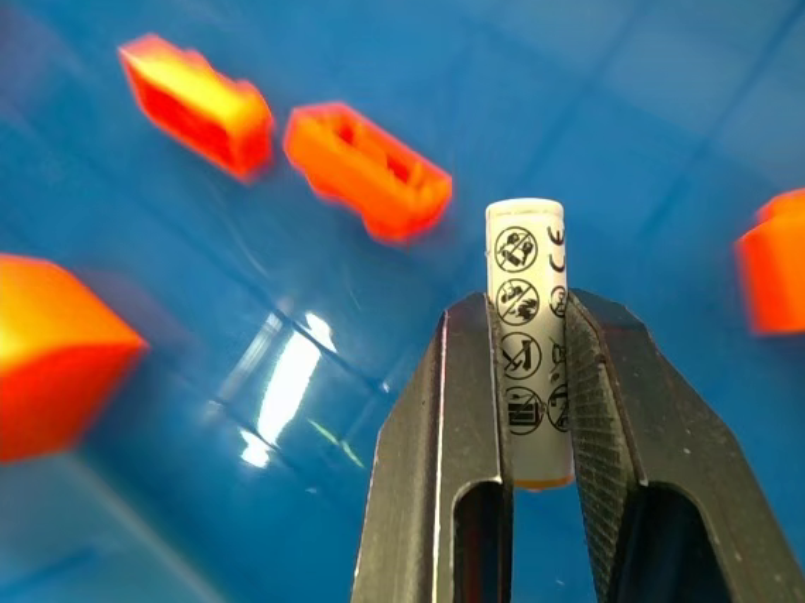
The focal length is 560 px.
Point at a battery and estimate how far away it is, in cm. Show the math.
Position in the image: (528, 335)
Edge pixels: (524, 199), (534, 487)
Size in the image = sqrt((534 - 524)^2 + (487 - 199)^2) = 288 px
Physical size: about 5.1 cm
Depth = focal length * physical size / size in the image = 560 * 5.1 / 288 = 9.9 cm
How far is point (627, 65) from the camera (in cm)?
16.2
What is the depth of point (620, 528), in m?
0.062
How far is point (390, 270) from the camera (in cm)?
15.7
